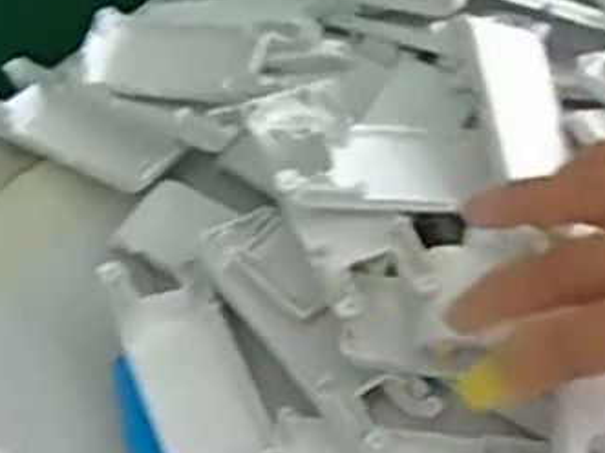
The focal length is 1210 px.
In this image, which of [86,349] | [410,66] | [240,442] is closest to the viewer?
[240,442]

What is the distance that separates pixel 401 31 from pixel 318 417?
0.175 meters

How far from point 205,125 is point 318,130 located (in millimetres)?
56

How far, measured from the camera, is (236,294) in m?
0.453

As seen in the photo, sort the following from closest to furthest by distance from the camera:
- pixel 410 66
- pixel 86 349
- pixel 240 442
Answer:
pixel 240 442
pixel 86 349
pixel 410 66

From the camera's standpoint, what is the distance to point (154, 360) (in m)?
0.436

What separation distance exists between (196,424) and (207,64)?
0.558 feet

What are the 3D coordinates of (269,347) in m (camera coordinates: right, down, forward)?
(-0.012, 0.045, 0.445)

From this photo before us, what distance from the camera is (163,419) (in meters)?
0.421

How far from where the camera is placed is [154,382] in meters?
0.431

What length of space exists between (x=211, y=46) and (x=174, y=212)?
0.256 ft

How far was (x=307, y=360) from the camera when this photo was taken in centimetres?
44.4

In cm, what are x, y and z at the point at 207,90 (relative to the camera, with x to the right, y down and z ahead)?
(-4.0, -5.7, 51.1)

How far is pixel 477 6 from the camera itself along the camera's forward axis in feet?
1.665

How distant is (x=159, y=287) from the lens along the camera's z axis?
0.462m

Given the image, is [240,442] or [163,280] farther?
[163,280]

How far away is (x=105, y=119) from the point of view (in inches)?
20.47

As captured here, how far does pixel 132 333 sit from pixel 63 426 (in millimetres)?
44

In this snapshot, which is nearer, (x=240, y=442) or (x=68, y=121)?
(x=240, y=442)

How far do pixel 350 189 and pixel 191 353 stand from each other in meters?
0.084

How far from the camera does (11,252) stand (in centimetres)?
48.8

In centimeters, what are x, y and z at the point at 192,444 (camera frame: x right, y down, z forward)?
(-3.8, 7.5, 41.3)

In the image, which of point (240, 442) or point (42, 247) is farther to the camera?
point (42, 247)
